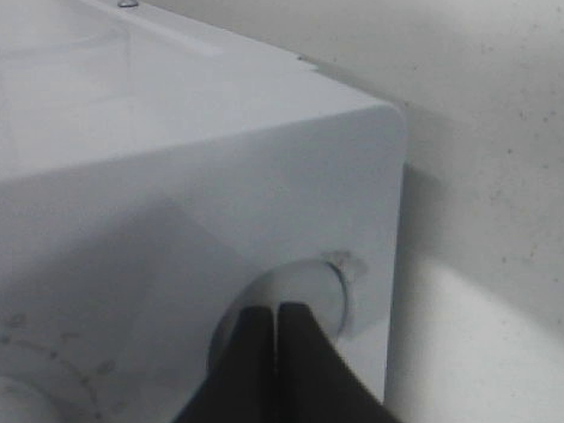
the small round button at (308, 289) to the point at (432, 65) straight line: 59 mm
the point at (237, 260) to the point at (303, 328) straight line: 17 mm
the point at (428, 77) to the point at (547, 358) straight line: 64 mm
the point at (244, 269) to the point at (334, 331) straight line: 27 mm
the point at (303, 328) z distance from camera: 106 mm
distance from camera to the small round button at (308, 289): 117 mm
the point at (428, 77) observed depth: 137 mm
